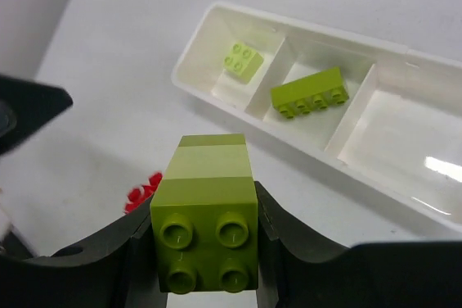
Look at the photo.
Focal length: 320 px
How broad is the lime brick located at 207,230? In inches, please.
1.2 inches wide.
The tray located at 403,124 and the lime brick located at 207,230: which one is nearer to the camera?
The lime brick is the nearer one.
